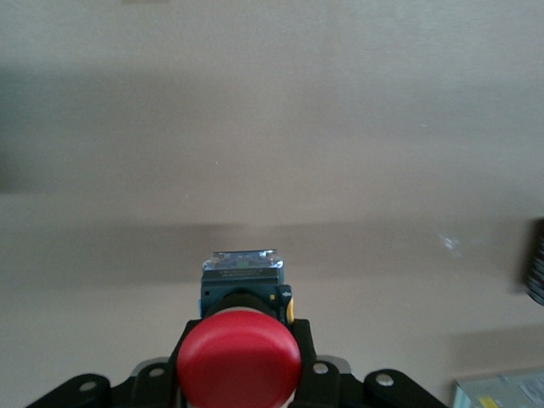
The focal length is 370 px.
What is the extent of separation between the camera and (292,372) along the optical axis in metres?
0.109

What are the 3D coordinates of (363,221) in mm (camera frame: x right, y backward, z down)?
(60, -239, 12)

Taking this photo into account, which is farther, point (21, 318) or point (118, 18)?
point (21, 318)

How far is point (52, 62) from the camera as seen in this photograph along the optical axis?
184 millimetres

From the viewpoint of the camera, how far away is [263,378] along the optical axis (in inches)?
4.18

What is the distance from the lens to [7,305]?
0.230 metres

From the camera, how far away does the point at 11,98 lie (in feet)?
0.615

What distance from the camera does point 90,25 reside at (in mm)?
180

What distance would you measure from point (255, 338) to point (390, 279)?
0.583ft

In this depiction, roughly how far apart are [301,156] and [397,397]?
0.144 meters

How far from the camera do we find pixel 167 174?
0.696 feet

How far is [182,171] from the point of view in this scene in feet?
0.697

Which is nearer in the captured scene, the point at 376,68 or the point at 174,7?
the point at 174,7

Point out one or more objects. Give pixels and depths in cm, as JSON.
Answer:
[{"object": "red cap", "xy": [239, 365], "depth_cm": 10.5}]

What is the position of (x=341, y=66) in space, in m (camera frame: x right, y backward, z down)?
(0.039, -0.201, -0.076)

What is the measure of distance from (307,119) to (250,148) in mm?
37

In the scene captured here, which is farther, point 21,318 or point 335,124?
point 21,318

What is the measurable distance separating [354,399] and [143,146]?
16.4 cm
